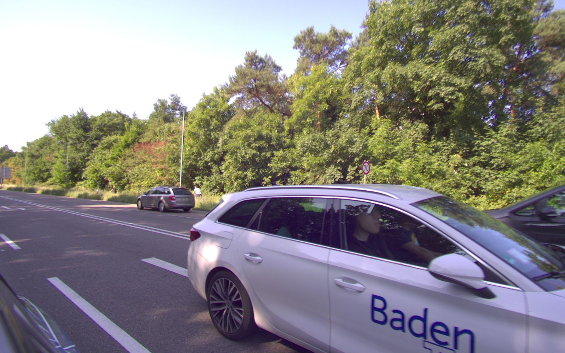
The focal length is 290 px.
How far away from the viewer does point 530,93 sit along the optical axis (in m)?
16.5

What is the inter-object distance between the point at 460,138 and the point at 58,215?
21.4 metres

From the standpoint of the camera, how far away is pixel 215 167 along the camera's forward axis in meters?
28.7

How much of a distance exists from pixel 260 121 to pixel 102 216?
1655cm

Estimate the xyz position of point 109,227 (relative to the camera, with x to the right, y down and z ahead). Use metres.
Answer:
(-5.58, 1.67, 9.71)

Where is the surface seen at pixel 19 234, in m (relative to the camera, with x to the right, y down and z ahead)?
(-7.58, 1.67, 8.60)

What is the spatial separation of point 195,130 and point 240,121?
22.8ft

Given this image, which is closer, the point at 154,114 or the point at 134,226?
the point at 134,226

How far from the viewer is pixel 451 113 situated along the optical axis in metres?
20.3

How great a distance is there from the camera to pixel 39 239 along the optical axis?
25.6 ft

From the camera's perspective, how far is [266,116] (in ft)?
84.5

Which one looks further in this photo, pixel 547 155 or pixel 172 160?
pixel 172 160

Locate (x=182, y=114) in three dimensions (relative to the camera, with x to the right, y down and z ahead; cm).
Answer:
(-1864, -1150, 5713)

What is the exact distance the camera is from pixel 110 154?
42644mm

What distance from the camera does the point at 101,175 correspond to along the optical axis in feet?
139

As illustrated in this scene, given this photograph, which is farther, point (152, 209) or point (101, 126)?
point (101, 126)

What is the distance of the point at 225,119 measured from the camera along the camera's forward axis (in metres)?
34.2

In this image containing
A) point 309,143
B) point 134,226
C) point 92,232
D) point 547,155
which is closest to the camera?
point 92,232

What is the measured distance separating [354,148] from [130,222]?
12.4 meters

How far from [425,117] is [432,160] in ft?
20.2

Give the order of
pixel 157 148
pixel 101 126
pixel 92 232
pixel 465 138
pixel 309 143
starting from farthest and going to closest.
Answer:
pixel 101 126 → pixel 157 148 → pixel 309 143 → pixel 465 138 → pixel 92 232

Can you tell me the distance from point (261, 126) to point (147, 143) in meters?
15.7

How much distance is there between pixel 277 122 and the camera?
84.8 ft
